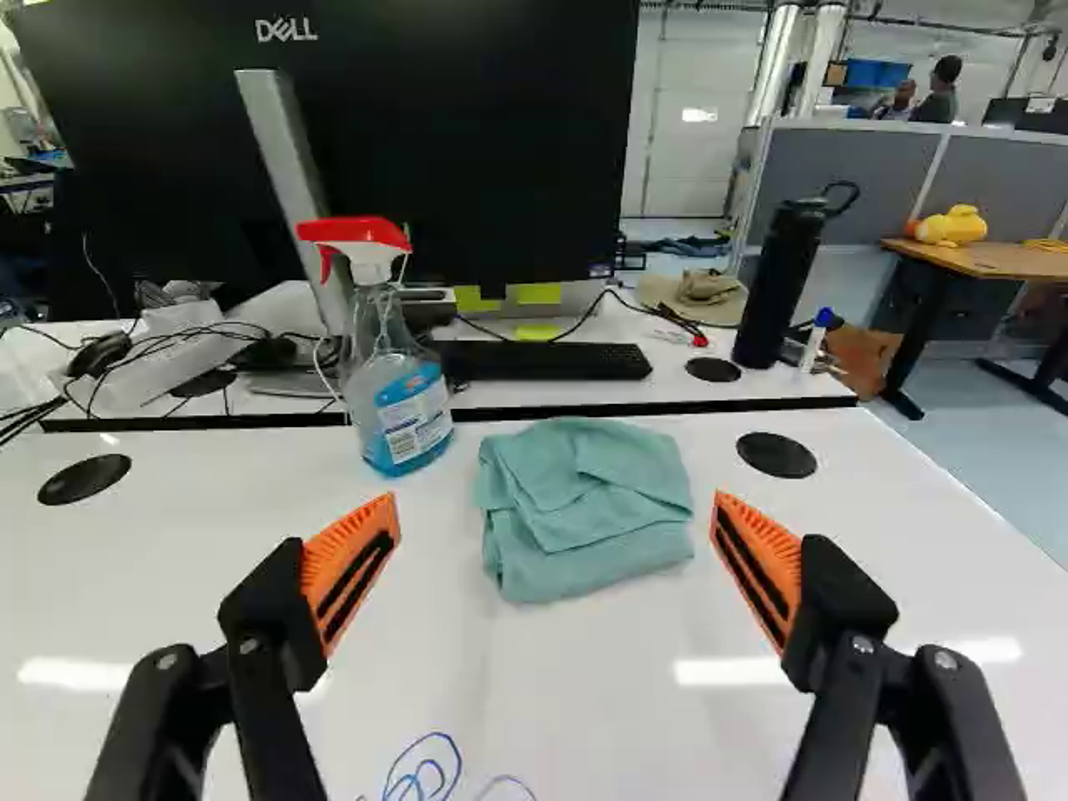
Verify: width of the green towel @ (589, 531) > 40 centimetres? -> no
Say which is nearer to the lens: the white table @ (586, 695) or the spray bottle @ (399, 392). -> the white table
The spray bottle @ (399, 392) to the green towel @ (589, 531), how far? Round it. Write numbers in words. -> twenty-four centimetres
